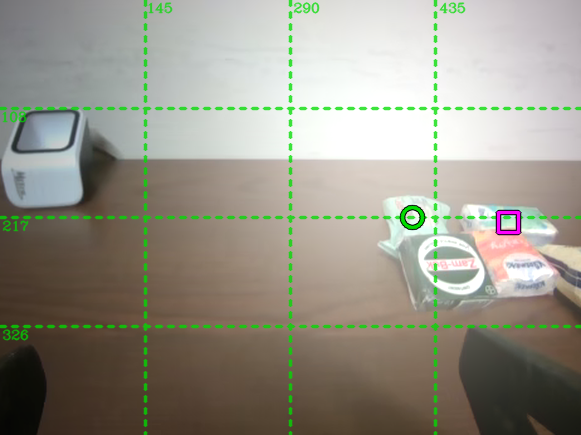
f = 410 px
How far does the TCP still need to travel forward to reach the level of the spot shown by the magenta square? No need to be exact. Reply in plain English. Something like 303 mm.
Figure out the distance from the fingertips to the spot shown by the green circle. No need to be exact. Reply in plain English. roughly 366 mm
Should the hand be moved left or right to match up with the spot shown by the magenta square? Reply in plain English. right
